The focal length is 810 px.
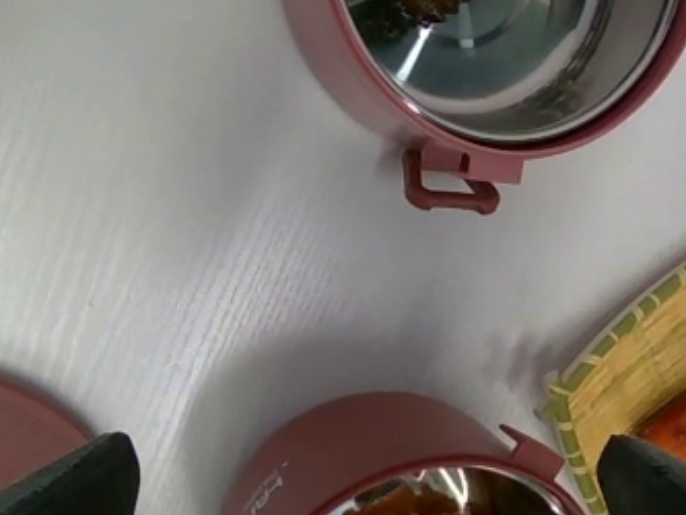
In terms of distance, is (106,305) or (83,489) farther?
(106,305)

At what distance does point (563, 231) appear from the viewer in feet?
1.197

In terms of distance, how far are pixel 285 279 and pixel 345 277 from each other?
26 millimetres

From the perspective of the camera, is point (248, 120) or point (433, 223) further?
point (433, 223)

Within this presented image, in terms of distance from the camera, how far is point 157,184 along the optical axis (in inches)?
12.47

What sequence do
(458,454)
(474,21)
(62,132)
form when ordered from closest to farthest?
(458,454)
(62,132)
(474,21)

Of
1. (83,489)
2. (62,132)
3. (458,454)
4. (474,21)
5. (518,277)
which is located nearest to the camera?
(83,489)

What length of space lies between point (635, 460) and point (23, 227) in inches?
9.75

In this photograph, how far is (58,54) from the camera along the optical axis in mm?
301

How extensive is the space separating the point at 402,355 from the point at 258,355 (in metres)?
0.064

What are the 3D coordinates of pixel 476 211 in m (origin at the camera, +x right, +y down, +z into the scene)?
(0.054, -0.018, 0.323)

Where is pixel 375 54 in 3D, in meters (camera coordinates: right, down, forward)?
(0.013, -0.079, 0.326)

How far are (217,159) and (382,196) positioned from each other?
0.069 meters

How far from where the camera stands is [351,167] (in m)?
0.336

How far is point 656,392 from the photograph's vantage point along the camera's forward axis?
15.26 inches

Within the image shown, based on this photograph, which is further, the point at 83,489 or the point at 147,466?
the point at 147,466

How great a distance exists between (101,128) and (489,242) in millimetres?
166

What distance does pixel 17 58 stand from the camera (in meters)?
0.298

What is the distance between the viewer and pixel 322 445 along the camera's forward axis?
295 mm

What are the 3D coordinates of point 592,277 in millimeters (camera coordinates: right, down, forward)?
(117, 9, 373)

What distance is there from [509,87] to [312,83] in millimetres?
82

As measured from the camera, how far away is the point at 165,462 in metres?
0.335

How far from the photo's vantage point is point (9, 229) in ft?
1.003
